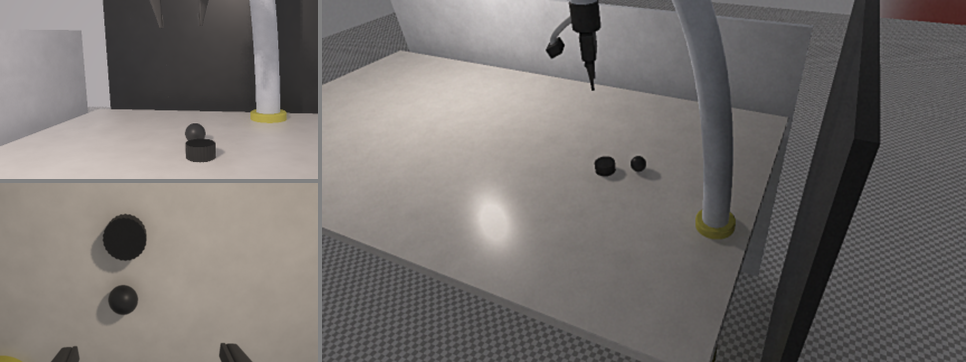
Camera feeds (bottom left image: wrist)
[INFO] the ball offset from gripper (L/R) (cm; count left as positive): 3
[INFO] depth of the ball (cm): 32
[INFO] fingertips → the cap (cm): 21
